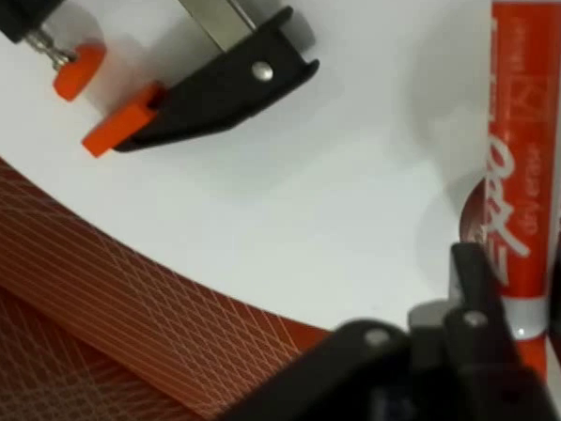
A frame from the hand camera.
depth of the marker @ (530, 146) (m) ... 0.138
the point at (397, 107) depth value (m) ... 0.294
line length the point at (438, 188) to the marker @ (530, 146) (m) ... 0.177
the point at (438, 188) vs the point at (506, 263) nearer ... point at (506, 263)
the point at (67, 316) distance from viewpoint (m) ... 0.847
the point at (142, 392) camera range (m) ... 0.877
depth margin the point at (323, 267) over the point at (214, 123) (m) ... 0.061
